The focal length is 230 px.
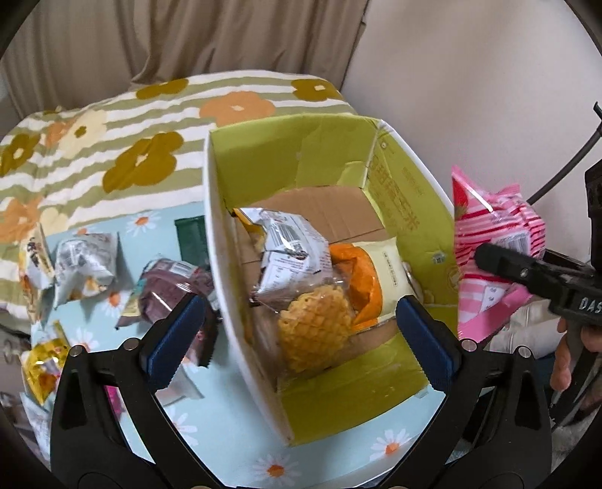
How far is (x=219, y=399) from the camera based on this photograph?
7.84 inches

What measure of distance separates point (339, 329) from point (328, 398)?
0.074 metres

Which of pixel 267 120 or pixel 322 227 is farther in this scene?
pixel 322 227

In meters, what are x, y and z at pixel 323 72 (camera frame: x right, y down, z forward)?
(0.135, -0.939, 1.139)

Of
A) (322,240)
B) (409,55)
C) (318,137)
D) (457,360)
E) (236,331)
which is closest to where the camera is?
(457,360)

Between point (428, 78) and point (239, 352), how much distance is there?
100.1cm

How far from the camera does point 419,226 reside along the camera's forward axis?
11.30 inches

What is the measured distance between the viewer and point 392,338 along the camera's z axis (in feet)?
0.858

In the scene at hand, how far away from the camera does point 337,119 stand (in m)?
0.296

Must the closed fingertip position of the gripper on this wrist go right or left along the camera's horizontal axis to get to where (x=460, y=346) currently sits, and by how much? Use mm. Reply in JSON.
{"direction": "right", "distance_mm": 59}

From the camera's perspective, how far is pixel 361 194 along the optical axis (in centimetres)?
38.2

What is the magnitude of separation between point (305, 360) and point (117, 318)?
245 mm

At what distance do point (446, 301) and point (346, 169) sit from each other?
254 millimetres

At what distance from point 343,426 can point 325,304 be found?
11.7 centimetres

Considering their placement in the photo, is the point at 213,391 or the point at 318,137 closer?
the point at 213,391

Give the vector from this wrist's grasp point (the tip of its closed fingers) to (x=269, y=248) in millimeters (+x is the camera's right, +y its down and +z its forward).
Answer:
(-28, -19, 80)

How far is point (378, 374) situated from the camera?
7.76 inches

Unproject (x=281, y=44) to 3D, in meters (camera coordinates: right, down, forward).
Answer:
(-0.107, -1.049, 0.984)

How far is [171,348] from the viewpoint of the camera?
7.0 centimetres

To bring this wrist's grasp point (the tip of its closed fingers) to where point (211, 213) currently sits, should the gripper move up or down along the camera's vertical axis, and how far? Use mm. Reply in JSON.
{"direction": "up", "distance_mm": 49}

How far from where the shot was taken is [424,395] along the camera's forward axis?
23.1 centimetres

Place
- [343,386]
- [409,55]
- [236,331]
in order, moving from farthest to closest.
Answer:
[409,55]
[343,386]
[236,331]

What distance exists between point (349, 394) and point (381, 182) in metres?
0.296

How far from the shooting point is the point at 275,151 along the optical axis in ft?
0.966

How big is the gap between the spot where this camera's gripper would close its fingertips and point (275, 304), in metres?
0.078

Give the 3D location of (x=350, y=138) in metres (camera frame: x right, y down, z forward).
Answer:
(0.075, -0.139, 0.323)
